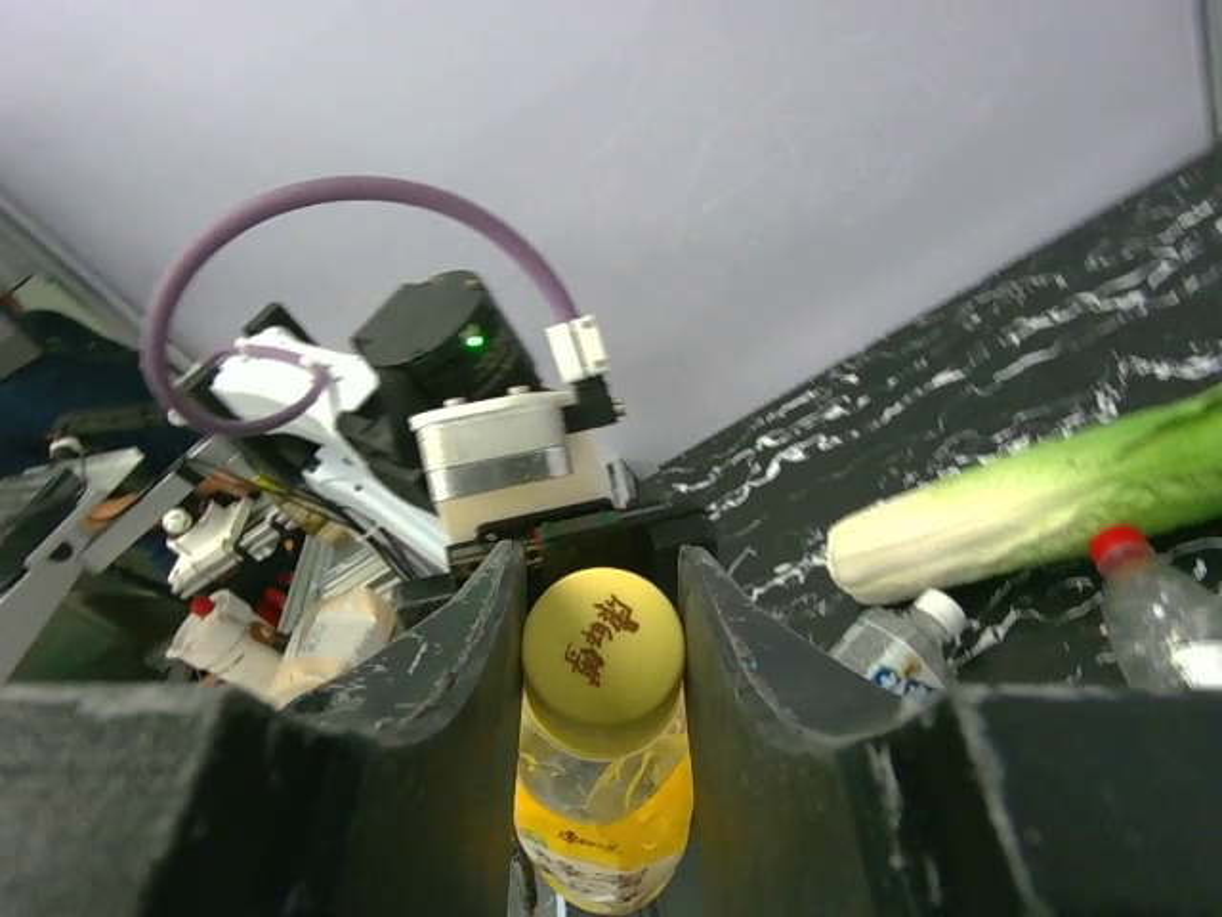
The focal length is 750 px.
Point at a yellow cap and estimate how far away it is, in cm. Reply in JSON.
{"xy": [604, 631], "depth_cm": 12.5}
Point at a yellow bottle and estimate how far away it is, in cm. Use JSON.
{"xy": [587, 740], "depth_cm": 12.1}
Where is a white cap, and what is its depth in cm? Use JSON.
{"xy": [936, 602], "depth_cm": 50.0}
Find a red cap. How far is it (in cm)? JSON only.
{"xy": [1121, 535], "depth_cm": 46.6}
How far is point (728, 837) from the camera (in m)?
0.094
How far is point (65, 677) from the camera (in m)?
2.233
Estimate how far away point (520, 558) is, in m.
0.136
